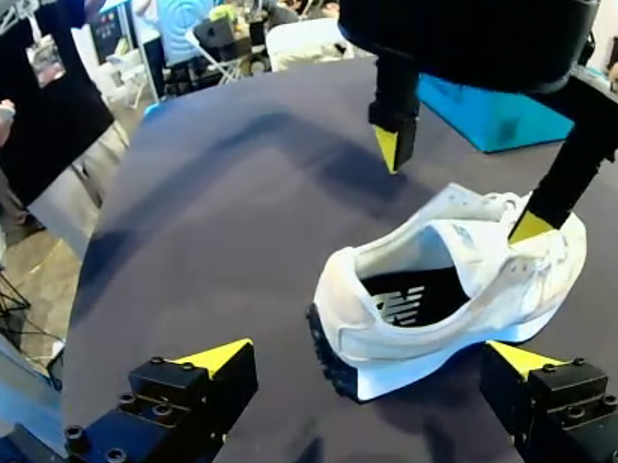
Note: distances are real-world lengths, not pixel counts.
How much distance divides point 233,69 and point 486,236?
2924 millimetres

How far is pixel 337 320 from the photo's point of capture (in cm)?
17.9

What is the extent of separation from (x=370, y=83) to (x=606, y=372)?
693 millimetres

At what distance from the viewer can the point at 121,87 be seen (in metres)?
3.572

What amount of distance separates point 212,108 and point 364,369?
67.0 cm

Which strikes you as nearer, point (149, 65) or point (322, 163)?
point (322, 163)

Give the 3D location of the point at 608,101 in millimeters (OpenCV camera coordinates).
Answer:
(107, -50, 69)

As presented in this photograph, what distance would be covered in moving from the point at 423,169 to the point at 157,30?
11.174 feet

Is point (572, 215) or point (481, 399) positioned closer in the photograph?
point (481, 399)

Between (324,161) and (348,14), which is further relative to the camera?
(324,161)

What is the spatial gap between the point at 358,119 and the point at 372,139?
0.246ft

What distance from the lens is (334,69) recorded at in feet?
2.484

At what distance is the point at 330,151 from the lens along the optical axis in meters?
0.475

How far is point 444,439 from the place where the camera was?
7.42 inches

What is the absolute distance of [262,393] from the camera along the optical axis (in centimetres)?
24.4

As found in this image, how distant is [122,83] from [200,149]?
433.4 cm

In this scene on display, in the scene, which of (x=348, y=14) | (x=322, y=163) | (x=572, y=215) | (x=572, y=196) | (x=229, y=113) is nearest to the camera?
(x=348, y=14)

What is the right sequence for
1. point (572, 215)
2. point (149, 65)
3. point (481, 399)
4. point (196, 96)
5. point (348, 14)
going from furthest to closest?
point (149, 65)
point (196, 96)
point (572, 215)
point (481, 399)
point (348, 14)

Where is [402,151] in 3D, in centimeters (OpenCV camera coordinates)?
(5.6, -4.9, 18.2)

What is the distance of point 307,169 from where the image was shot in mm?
450

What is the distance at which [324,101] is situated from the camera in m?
0.614

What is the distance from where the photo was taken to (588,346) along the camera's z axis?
0.198 m

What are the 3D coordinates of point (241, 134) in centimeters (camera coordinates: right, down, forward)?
(-13.1, -17.8, 56.3)
